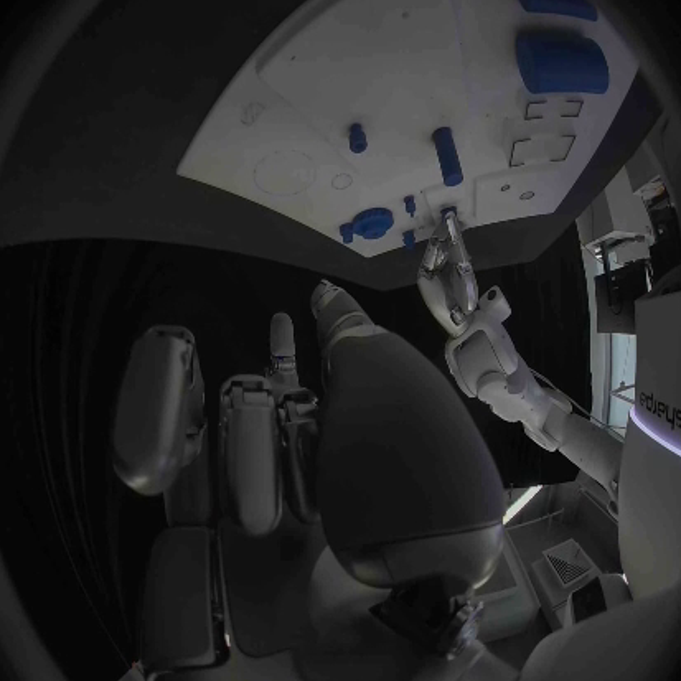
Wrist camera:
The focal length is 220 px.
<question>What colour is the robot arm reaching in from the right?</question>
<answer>The robot arm is light grey or white.</answer>
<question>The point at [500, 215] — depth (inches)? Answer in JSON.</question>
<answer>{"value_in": 11.7}</answer>
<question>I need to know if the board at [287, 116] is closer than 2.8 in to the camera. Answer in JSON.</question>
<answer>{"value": false}</answer>
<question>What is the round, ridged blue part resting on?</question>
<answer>the white board</answer>
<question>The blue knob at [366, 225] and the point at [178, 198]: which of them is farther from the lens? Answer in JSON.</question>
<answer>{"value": "blue knob at [366, 225]"}</answer>
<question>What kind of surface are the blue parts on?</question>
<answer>a flat white board</answer>
